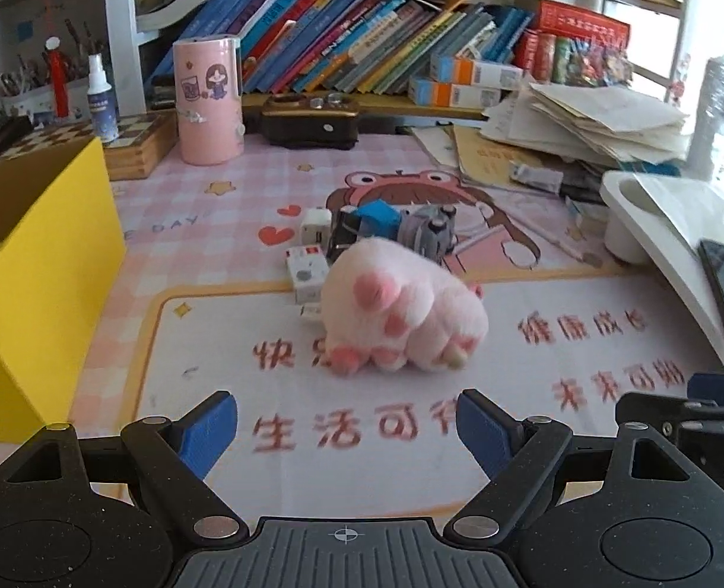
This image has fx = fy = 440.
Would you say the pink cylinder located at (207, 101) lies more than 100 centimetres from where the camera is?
No
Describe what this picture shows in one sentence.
A gripper with two open, blue-padded fingers faces a pink plush toy on a cluttered desk covered by a printed mat, with a row of books at the back.
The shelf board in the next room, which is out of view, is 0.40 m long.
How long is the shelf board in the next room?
The shelf board in the next room is 0.40 m long.
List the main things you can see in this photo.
Plush toy, yellow box, pink cylinder, books, papers, printed mat, gripper
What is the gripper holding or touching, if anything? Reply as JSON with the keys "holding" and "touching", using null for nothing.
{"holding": null, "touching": null}
